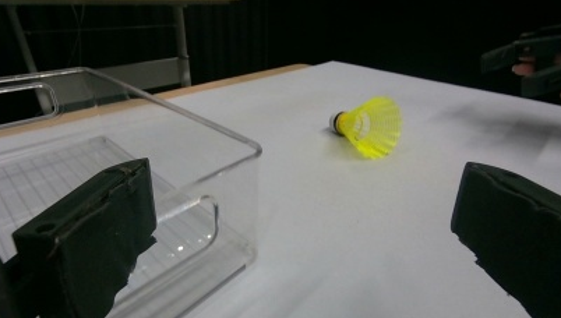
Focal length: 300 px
1. What's the range from the camera to point (152, 108) (centimeters)? Roughly is fine. Number only.
23
2. So how far away from us is point (94, 184) in this picture (centimeters)? Roughly is fine. Number only.
7
3. How far from the camera would you say point (514, 246) is (centimeters)? Roughly is fine. Number only.
7
